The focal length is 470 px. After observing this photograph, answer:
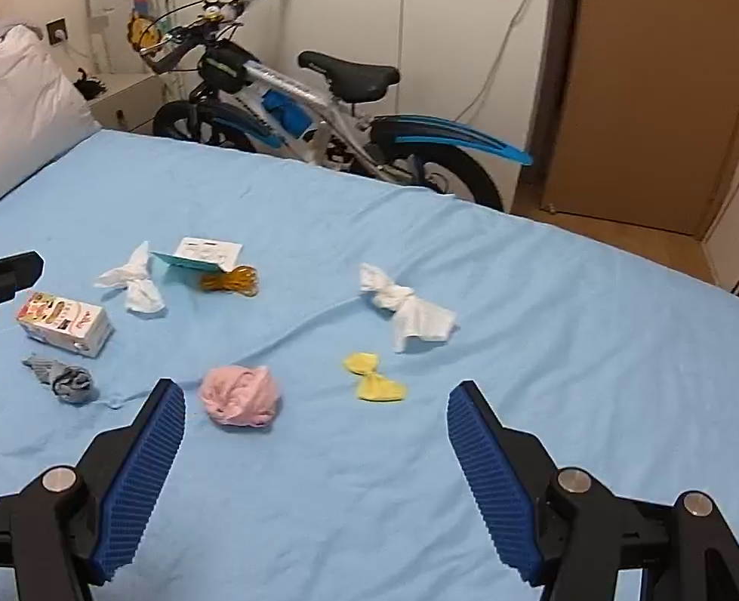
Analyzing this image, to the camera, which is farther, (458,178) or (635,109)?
(635,109)

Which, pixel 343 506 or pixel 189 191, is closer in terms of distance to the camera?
pixel 343 506

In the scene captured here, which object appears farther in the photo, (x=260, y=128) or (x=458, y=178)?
(x=260, y=128)

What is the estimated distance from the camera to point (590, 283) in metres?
0.595

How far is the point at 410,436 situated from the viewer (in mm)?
416

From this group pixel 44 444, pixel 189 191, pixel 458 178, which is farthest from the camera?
pixel 458 178

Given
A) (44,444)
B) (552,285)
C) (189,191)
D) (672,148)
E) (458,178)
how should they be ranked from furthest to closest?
(672,148)
(458,178)
(189,191)
(552,285)
(44,444)

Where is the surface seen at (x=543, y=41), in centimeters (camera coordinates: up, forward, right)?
(64.8, 100.2, 46.8)

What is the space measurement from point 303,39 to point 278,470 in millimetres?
1238

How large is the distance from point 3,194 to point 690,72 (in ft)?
6.625

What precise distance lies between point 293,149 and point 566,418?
104.1 cm

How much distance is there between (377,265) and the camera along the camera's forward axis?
593mm

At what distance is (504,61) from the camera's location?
3.536ft

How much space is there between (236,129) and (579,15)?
1147 mm

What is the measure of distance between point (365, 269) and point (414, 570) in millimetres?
331

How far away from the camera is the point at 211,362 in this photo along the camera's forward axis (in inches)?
18.20

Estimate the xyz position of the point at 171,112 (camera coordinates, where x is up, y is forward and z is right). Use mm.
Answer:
(600, 1304, -625)

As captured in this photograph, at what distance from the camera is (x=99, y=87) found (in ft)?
3.883

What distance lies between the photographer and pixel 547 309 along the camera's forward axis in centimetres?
55.2

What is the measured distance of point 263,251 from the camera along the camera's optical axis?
1.990ft

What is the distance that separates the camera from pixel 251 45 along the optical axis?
1.257 m

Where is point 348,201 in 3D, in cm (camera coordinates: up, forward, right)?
(15.2, 70.8, -3.2)
